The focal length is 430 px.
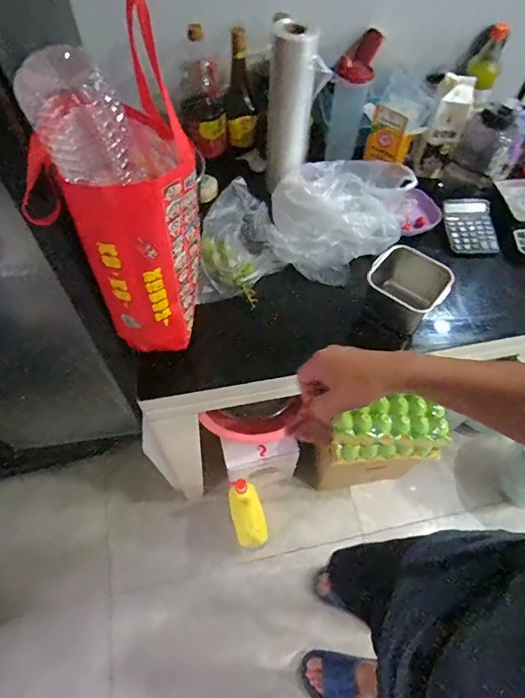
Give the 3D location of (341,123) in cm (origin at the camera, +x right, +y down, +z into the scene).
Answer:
(20.0, -57.3, 109.8)

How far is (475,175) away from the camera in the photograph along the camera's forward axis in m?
1.08

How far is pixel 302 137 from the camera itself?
97.3 cm

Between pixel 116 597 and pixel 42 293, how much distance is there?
95.1cm

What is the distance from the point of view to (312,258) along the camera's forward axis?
906mm

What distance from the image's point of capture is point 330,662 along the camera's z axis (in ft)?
3.79

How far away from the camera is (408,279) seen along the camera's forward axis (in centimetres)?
93.1

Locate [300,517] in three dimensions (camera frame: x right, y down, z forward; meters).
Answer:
(0.124, 0.557, 1.408)

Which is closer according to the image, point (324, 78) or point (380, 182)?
point (324, 78)

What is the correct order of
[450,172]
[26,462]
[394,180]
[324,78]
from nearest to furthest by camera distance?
1. [324,78]
2. [394,180]
3. [450,172]
4. [26,462]

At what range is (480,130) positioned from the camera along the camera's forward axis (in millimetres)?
1021

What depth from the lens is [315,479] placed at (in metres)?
1.49

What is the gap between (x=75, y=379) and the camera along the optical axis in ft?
4.29

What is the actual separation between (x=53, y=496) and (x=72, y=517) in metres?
0.10

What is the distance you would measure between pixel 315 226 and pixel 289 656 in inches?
45.43

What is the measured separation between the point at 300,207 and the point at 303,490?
3.152 feet

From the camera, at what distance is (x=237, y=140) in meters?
1.13

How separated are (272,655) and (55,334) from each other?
1.12m

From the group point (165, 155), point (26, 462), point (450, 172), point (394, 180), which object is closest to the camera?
point (165, 155)

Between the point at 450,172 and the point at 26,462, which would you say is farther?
the point at 26,462

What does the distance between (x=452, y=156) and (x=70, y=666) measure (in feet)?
6.27

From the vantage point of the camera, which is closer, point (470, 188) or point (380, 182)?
point (380, 182)

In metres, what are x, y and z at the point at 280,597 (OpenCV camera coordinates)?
(0.054, 0.771, 1.325)
